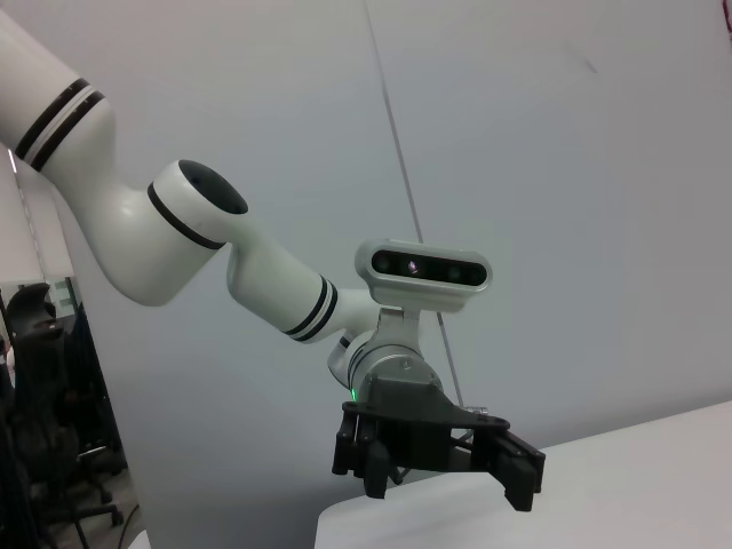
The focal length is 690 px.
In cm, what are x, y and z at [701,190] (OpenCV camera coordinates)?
(41.1, -10.8, 87.6)

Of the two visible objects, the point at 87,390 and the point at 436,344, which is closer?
the point at 436,344

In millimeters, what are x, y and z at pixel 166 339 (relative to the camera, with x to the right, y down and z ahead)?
(-257, 78, 861)

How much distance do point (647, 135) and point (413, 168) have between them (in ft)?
0.966

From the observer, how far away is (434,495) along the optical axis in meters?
0.834

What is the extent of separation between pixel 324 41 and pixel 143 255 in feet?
1.530

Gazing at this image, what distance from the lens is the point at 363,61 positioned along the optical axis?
2.791 ft

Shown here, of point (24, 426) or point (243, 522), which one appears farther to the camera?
point (24, 426)

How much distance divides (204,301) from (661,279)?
1.887 feet

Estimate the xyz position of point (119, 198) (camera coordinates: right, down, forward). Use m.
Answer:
(-0.175, -0.054, 0.481)

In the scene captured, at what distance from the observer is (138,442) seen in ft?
2.848

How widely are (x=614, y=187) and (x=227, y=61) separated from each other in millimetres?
503

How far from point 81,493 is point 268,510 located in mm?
2608

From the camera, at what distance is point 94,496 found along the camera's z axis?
305.8 cm

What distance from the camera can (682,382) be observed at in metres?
0.893

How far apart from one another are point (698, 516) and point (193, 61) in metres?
0.734

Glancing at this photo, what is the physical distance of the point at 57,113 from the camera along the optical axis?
0.451 meters

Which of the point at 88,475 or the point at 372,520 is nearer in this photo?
the point at 372,520

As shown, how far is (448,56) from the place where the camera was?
2.802ft

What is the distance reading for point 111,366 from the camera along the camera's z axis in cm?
86.1

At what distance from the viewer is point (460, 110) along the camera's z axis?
859mm
